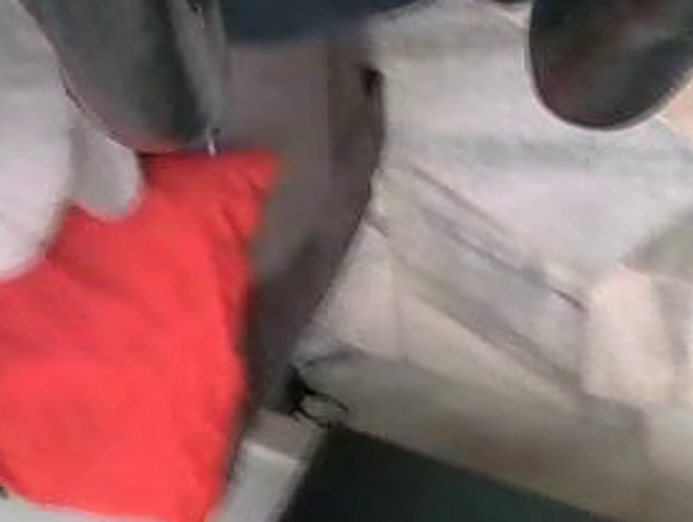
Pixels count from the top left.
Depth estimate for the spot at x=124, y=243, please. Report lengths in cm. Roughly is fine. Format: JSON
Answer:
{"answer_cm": 78}
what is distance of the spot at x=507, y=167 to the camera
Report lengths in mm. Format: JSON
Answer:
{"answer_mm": 1237}
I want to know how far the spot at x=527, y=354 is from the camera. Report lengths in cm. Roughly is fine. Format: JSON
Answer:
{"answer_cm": 149}
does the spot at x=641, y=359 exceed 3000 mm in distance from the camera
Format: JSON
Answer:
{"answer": false}
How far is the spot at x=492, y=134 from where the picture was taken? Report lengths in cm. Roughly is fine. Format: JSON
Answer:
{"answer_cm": 121}
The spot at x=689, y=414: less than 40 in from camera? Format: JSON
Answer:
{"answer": false}
